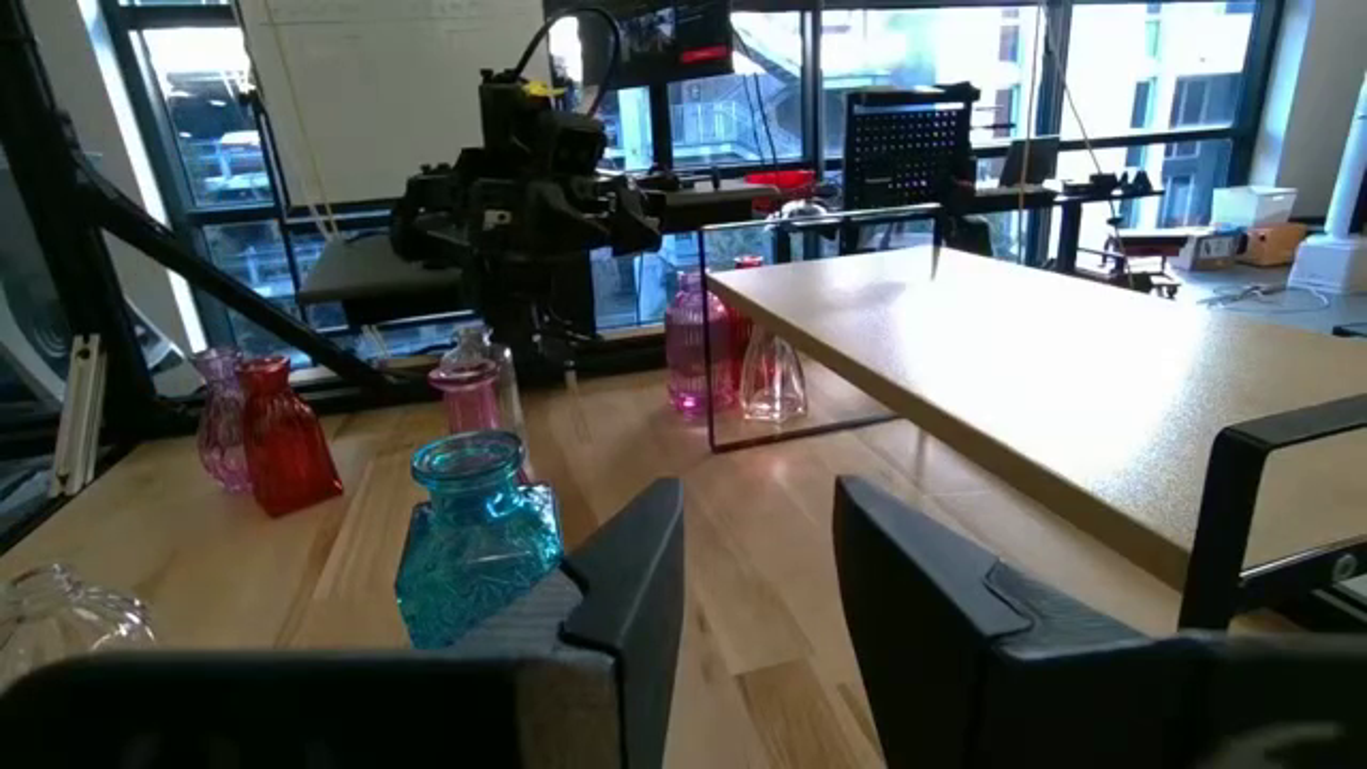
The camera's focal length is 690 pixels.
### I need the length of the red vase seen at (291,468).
11.3 centimetres

